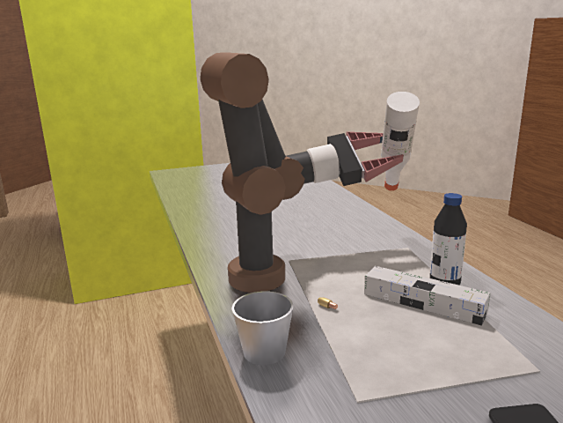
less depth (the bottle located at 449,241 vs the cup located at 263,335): the cup
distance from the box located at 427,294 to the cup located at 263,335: 29.5 cm
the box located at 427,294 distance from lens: 81.2 cm
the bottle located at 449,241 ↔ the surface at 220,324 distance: 41.2 cm
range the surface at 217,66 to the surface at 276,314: 38.5 cm
